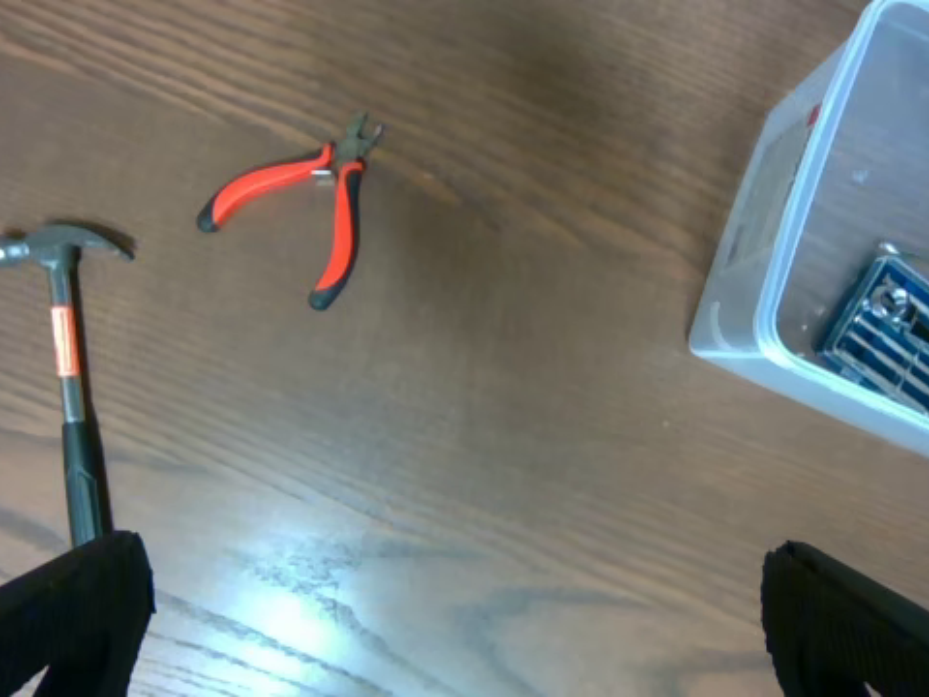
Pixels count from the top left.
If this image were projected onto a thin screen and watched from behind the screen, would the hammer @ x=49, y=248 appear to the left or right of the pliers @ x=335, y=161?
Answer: right
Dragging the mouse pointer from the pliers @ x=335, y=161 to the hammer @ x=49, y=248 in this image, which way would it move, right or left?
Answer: left
